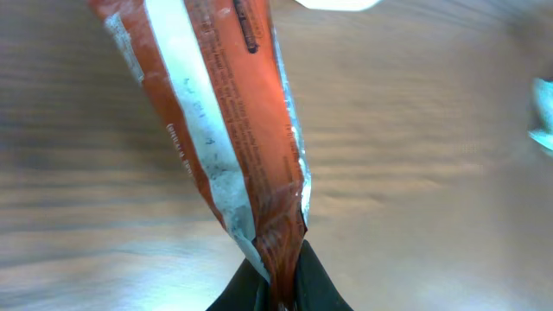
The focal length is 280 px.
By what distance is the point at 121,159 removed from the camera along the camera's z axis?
169mm

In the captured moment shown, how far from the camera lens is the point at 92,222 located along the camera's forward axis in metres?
0.159

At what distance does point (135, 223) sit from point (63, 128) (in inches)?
2.66

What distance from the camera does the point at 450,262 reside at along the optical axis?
0.304 m

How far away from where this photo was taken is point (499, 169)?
372 mm

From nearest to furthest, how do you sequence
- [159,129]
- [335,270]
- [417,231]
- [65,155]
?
[65,155], [159,129], [335,270], [417,231]

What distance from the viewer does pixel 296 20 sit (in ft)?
0.792

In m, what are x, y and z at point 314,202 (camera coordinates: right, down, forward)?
(0.029, 0.038, 0.230)

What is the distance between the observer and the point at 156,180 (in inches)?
6.98

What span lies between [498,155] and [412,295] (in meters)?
0.238

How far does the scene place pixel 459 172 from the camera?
328mm

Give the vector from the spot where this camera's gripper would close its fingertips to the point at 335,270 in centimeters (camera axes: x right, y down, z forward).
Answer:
(4.8, 6.2, 13.8)

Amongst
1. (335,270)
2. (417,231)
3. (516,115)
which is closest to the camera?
(335,270)

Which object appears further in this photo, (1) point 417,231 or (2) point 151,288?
(1) point 417,231

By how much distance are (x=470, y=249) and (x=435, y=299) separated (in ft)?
0.266

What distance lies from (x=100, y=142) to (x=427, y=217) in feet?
0.986

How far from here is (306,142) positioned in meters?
0.233

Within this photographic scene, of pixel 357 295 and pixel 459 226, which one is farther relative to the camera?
pixel 459 226

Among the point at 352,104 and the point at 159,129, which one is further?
the point at 352,104

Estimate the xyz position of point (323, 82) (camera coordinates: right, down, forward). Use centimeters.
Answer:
(4.0, -6.5, 24.8)

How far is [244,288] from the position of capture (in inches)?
2.42

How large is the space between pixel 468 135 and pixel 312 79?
235mm

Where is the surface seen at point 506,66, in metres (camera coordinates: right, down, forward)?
(0.341, -0.134, 0.415)

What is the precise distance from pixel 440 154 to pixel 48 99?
1.151 feet

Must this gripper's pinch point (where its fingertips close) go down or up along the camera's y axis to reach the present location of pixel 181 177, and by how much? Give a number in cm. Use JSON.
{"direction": "up", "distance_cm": 1.9}

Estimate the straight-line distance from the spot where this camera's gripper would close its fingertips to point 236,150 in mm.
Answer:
42

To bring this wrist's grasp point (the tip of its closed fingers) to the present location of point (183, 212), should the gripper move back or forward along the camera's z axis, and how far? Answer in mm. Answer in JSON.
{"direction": "forward", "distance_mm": 87}
